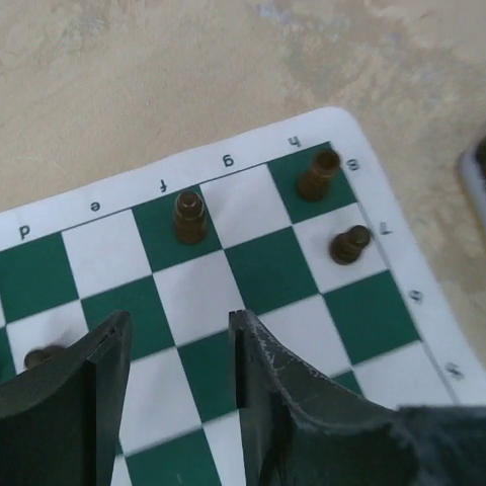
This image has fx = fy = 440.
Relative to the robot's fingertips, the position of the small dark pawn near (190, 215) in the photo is higher.
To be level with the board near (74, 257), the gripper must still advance 61 millimeters.
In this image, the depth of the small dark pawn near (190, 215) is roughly 190 millimeters.
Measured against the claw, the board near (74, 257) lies left.
